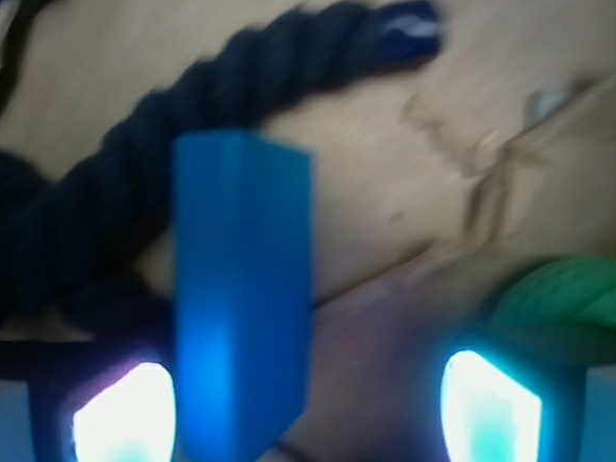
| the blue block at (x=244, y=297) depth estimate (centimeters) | 5.9 |
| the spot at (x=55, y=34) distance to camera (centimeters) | 7.6 |
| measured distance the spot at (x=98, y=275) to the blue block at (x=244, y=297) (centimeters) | 4.2 |
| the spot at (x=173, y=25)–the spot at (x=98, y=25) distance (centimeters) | 1.9 |
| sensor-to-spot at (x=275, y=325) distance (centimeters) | 6.9 |
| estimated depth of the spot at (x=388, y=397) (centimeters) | 9.4 |
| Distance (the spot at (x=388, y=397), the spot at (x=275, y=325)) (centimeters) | 4.7 |
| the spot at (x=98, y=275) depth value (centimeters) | 7.7 |
